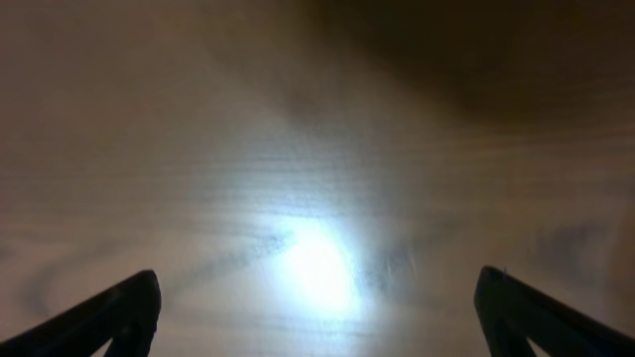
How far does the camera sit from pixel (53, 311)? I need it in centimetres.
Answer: I'd say 22.4 cm.
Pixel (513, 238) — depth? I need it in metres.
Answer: That's 0.170 m.
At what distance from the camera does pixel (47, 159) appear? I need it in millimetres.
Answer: It's roughly 193 mm from the lens.
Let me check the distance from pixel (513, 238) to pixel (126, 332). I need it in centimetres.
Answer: The distance is about 17.8 cm.
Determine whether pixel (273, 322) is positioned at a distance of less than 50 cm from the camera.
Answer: yep
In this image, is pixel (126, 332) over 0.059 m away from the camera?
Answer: yep
